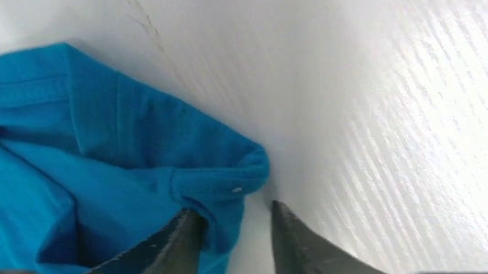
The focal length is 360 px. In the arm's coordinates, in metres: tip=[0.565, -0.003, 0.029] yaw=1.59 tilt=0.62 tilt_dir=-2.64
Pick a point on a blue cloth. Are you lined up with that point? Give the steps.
Blue cloth: pixel (81, 158)
Going straight down, the gripper lands at: (232, 204)
Gap right in the picture ≈ -0.073 m
Gap up in the picture ≈ 0.013 m
Picture right, in the arm's axes = (cos(yaw), sin(yaw)) = (cos(1.59), sin(1.59)) = (-0.019, 1.000)
Picture up, in the arm's axes = (-sin(yaw), cos(yaw)) = (-1.000, -0.019)
Move = gap right × picture right + gap up × picture up = -0.073 × (-0.019, 1.000) + 0.013 × (-1.000, -0.019) = (-0.012, -0.073) m
Goal = tip + move = (0.565, -0.003) + (-0.012, -0.073) = (0.553, -0.076) m
Distance to move = √((-0.012)² + (-0.073)²) = 0.074 m
Lined up (within 0.02 m)? 0.074 ≥ 0.02, so no
